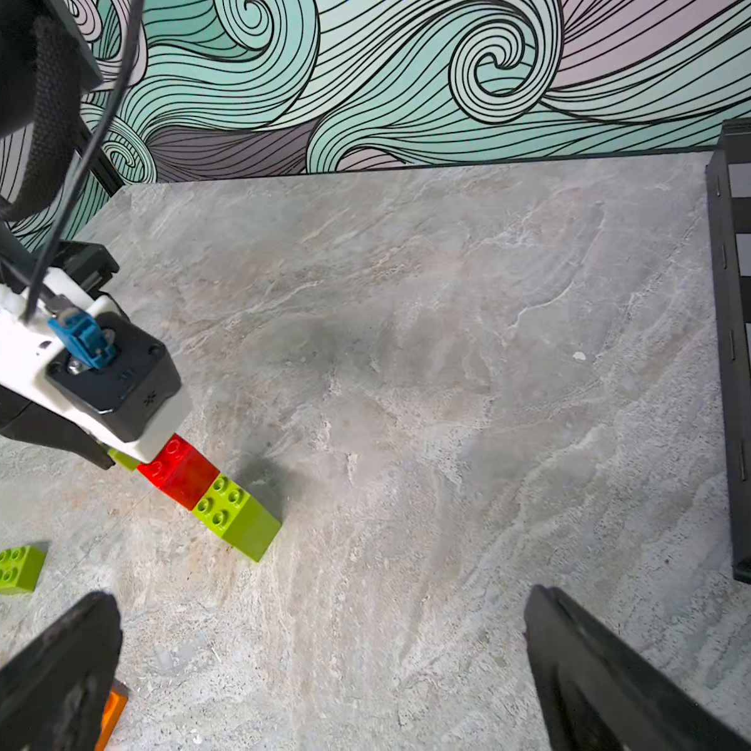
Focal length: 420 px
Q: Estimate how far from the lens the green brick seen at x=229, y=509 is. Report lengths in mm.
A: Its depth is about 287 mm.
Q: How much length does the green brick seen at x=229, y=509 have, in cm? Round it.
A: Probably 6 cm.
